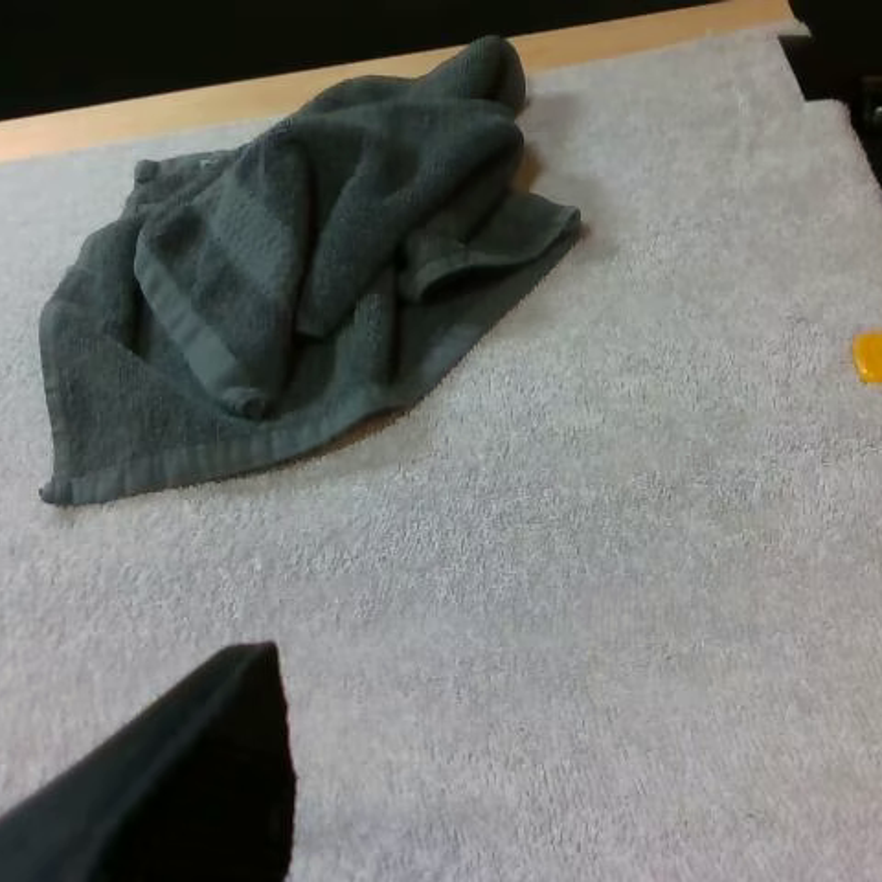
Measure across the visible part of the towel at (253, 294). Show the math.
Physical size ≈ 23.1 cm
Opposite edges: (44, 377), (515, 193)
Size in the image = √((515 - 44)² + (377 - 193)²) = 506 px
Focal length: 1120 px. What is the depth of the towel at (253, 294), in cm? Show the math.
Distance from the camera = focal length × physical size / size in the image = 1120 × 23.1 / 506 = 51.1 cm
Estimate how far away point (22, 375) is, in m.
0.531
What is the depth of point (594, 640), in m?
0.382
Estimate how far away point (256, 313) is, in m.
0.483
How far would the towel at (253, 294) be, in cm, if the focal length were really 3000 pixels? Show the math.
Distance from the camera = focal length × physical size / size in the image = 3000 × 23.1 / 506 = 137.0 cm
